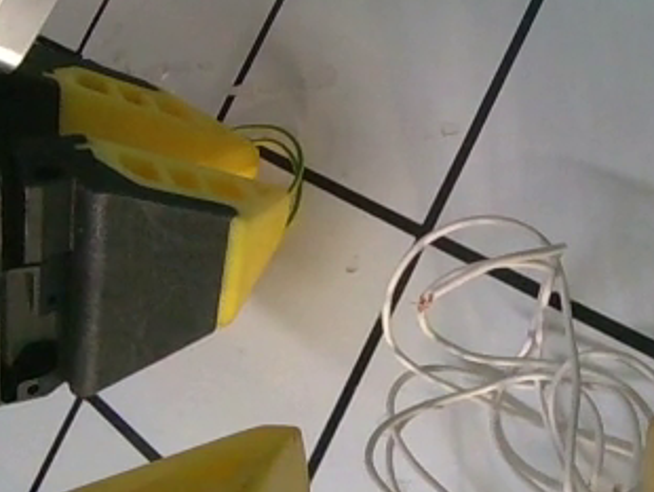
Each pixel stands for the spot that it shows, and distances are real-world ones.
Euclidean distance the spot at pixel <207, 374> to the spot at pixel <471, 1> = 14 cm
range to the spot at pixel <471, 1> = 24 cm
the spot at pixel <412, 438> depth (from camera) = 22 cm
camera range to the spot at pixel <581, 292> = 20 cm
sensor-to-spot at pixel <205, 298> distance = 21 cm
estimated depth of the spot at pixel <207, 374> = 27 cm
